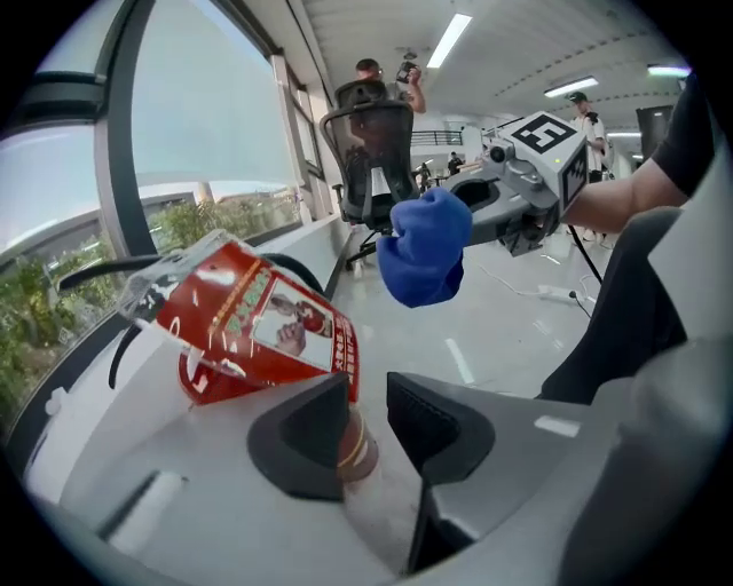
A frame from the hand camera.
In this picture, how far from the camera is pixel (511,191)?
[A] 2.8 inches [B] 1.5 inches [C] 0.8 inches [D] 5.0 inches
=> D
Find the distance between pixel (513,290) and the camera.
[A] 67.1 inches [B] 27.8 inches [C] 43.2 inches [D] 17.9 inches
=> B
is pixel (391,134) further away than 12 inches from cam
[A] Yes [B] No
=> A
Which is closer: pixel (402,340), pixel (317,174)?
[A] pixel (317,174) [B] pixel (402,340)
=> B
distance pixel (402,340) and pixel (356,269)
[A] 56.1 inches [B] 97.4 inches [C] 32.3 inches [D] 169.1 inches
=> C
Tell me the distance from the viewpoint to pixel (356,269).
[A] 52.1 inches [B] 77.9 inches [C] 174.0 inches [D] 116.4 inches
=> A
